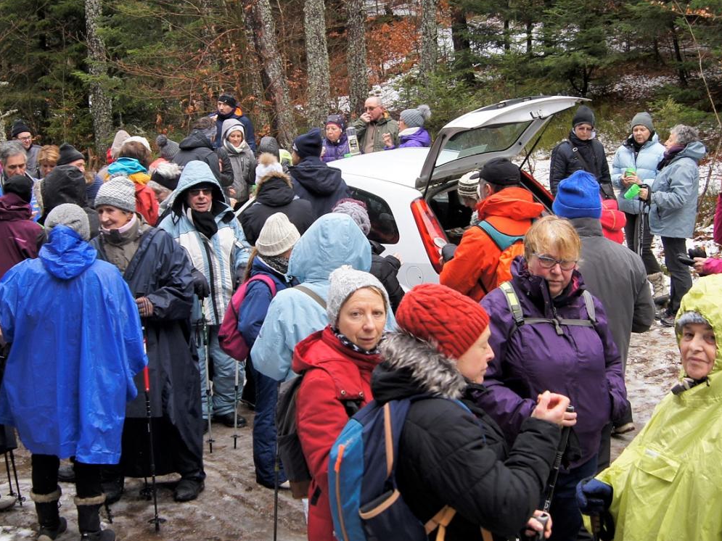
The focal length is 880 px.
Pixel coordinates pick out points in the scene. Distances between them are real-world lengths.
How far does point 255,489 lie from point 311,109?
375 inches

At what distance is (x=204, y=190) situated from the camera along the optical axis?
637 centimetres

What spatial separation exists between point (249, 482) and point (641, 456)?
3752 millimetres

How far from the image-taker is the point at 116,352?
5.07m

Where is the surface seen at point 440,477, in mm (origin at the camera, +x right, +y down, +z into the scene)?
(230, 599, 2530)

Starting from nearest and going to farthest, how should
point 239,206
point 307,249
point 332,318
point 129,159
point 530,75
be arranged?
point 332,318 < point 307,249 < point 129,159 < point 239,206 < point 530,75

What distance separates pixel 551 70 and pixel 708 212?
6.41 metres

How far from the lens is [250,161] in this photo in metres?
10.6

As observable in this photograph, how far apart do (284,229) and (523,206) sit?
145 cm

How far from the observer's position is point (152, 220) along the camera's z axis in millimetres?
7618

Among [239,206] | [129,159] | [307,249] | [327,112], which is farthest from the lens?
[327,112]

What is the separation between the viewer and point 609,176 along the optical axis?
34.4 ft

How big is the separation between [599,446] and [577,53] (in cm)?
1413

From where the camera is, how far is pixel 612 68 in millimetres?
19692

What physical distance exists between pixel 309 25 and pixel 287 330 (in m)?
10.9

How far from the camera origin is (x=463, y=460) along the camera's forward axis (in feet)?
8.27

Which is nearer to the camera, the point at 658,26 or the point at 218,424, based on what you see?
the point at 218,424

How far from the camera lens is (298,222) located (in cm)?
713

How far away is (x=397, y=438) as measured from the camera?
261cm

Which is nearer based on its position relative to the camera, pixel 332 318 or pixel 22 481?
pixel 332 318

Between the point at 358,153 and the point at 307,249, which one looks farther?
the point at 358,153

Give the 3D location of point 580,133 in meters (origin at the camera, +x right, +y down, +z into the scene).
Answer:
(2.38, -1.48, 9.64)

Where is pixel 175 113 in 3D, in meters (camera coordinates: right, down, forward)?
(-4.51, -3.81, 21.70)
